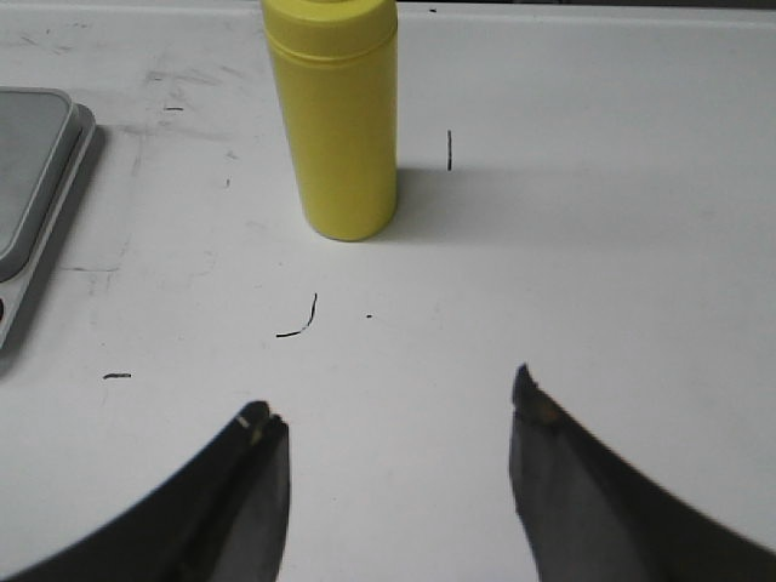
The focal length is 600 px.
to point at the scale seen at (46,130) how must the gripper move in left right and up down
left: 22.2 cm, then up: 2.3 cm
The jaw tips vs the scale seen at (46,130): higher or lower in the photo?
lower
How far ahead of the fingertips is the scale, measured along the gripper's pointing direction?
29.6 cm
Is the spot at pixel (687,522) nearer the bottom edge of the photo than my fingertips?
yes
